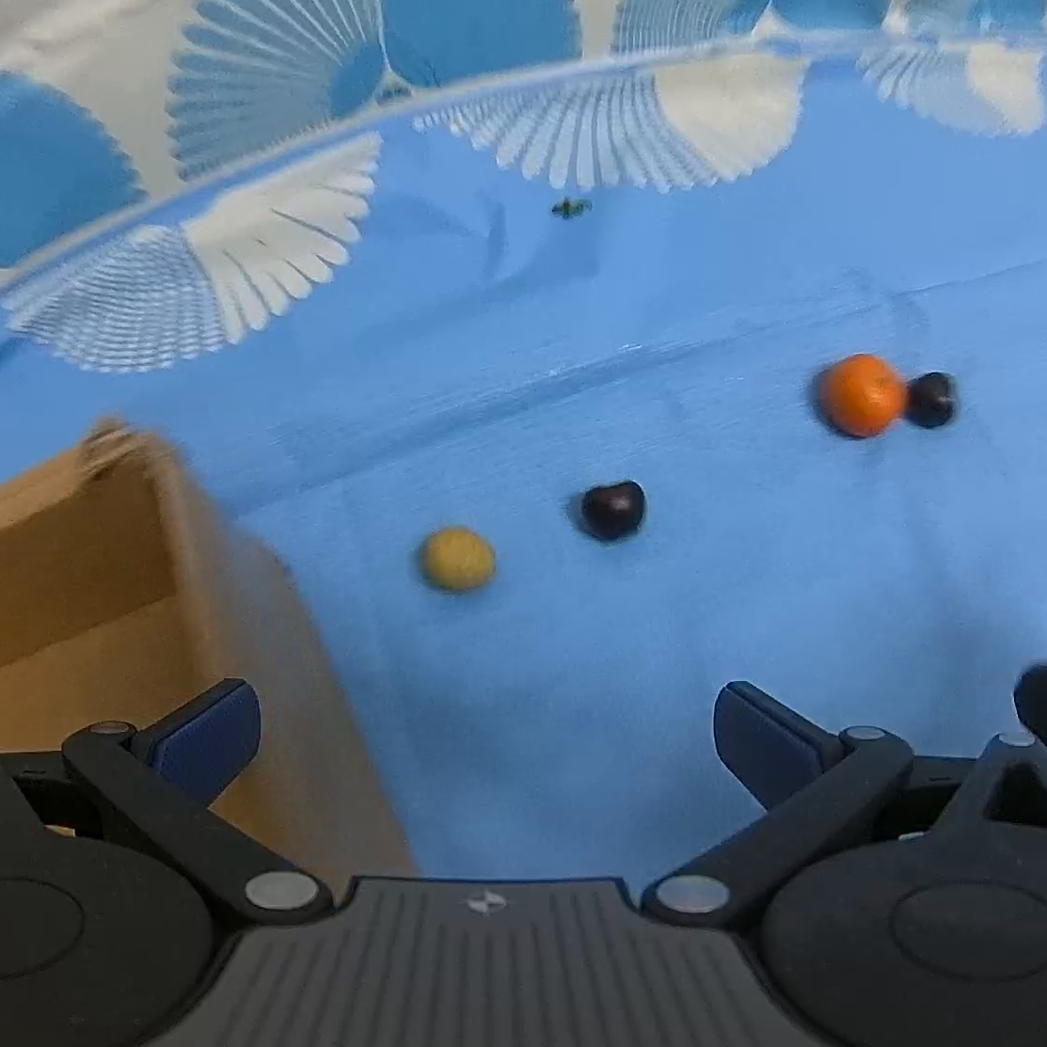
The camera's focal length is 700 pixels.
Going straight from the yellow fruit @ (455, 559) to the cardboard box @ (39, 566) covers 0.16 meters.
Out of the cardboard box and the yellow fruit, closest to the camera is the cardboard box.
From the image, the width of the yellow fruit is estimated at 0.03 meters.
